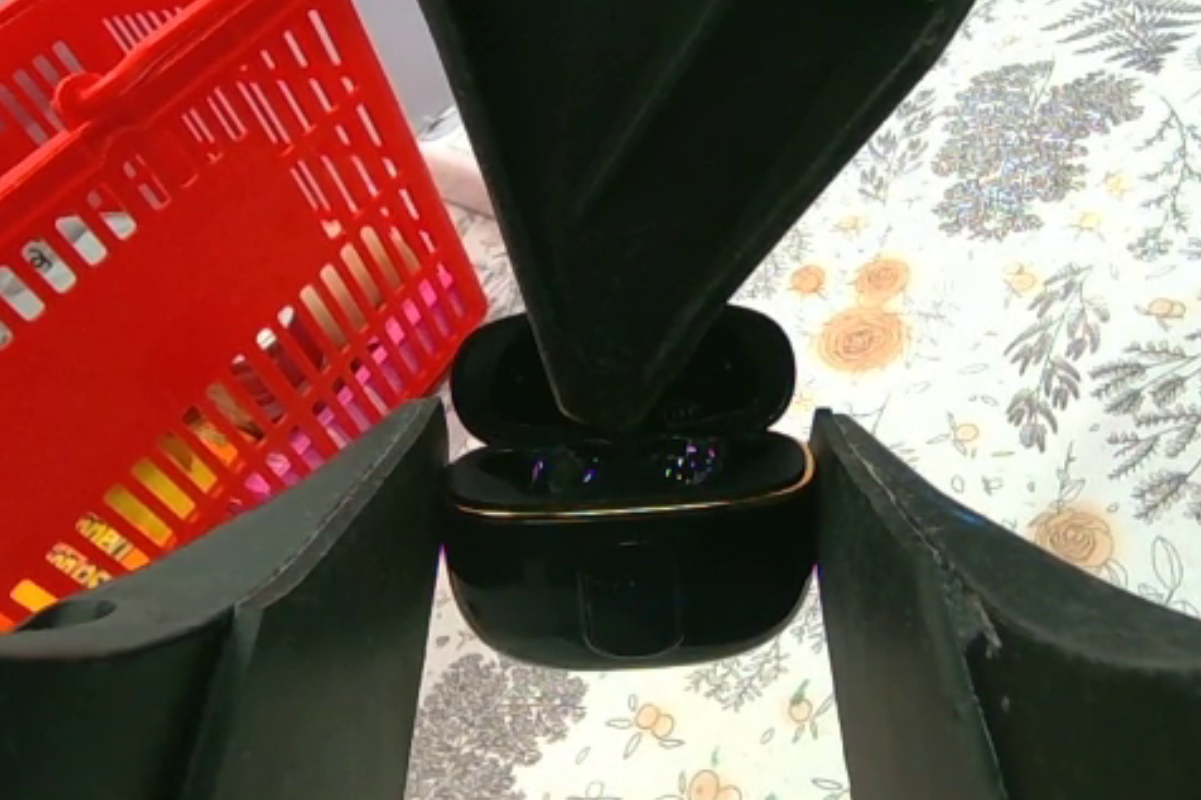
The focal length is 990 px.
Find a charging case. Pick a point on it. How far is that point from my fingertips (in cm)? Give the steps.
Where the fingertips would meet: pixel (632, 432), depth ≈ 14.9 cm
Charging case: pixel (657, 543), depth ≈ 13.1 cm
Ahead = object depth - fingertip depth = 13.1 - 14.9 = -1.8 cm
Right of the fingertips ≈ 0.3 cm
Down from the fingertips ≈ 1.3 cm
Distance = √(ahead² + right² + down²) = √((-1.8)² + 0.3² + 1.3²) = 2.2 cm
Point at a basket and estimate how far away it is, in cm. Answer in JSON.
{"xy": [160, 253], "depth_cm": 40.9}
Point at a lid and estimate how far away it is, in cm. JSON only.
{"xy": [738, 384], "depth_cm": 14.8}
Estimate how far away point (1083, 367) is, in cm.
40.7
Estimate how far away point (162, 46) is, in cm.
38.3
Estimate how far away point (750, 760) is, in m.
0.342
